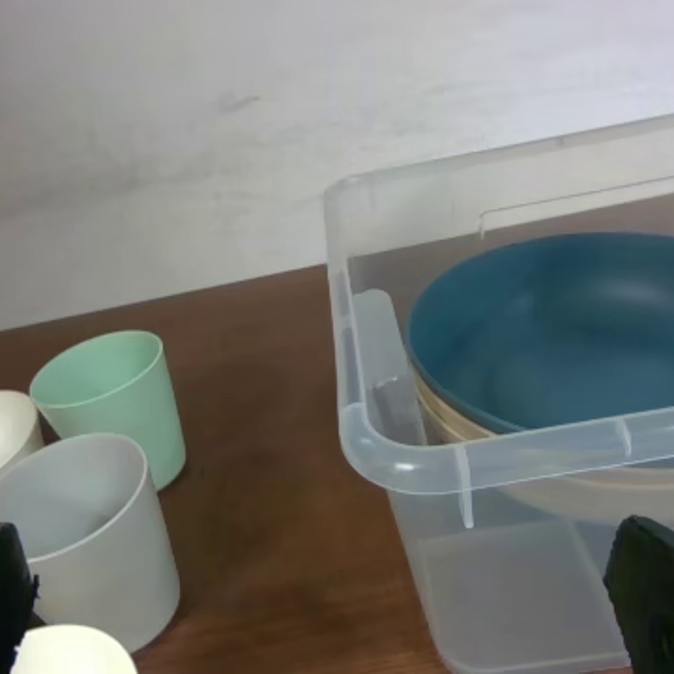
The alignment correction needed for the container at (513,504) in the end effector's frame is 55 mm to the right and 49 mm down.
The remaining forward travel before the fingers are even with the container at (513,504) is 67 mm.
